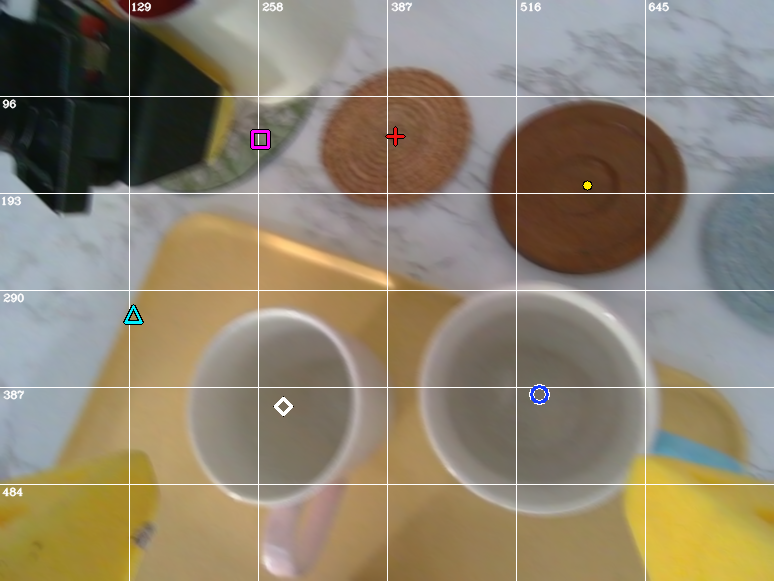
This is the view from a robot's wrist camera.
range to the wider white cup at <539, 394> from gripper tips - 18.7 centimetres.
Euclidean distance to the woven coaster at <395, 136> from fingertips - 27.9 centimetres.
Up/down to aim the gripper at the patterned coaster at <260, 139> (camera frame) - Up.
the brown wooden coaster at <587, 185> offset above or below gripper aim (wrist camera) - 1.3 centimetres up.
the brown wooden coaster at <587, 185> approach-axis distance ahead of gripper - 21.7 centimetres.
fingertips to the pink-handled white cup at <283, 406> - 18.4 centimetres.
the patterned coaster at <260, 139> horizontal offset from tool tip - 10.1 centimetres left.
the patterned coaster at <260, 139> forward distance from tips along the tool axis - 30.9 centimetres.
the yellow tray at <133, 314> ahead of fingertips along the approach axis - 23.6 centimetres.
